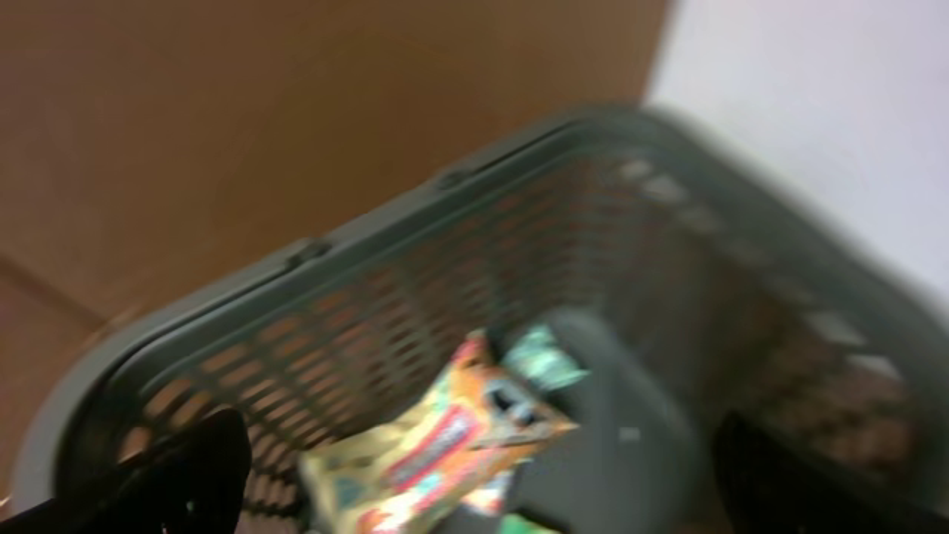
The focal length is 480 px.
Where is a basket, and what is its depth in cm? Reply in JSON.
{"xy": [595, 221], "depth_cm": 42.8}
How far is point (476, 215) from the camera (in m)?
0.37
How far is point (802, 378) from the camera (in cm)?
33.0
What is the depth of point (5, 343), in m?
0.35
